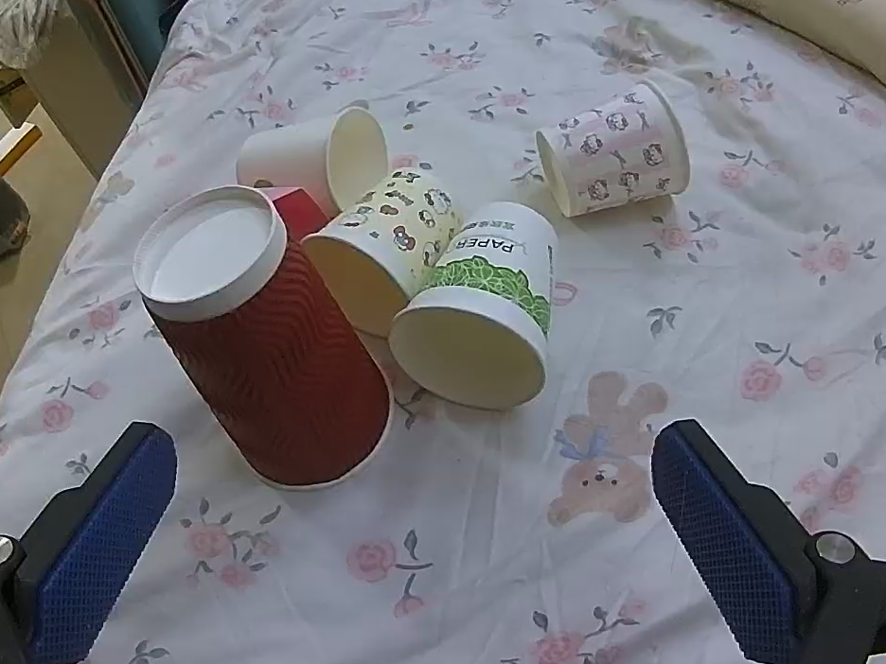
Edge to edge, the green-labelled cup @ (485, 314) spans 6.2cm.
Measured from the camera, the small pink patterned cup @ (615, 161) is 29.4cm away.
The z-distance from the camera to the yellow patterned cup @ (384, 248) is 27.4cm.
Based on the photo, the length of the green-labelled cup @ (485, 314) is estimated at 9.6cm.
